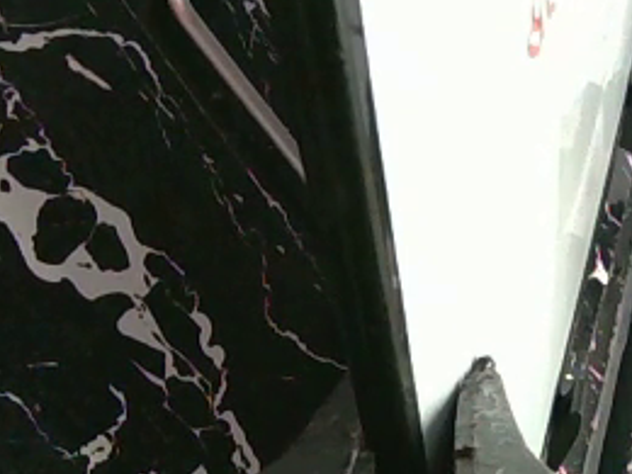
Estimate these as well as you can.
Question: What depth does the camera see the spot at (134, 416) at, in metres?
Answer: 0.192 m

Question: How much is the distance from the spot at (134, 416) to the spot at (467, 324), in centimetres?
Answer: 8.8 cm

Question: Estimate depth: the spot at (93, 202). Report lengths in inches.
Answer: 7.8 in

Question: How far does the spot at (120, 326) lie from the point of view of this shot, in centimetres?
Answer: 19.5 cm

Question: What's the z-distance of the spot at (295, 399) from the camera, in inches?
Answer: 9.0 in

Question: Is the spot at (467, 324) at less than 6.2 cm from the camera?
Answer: no

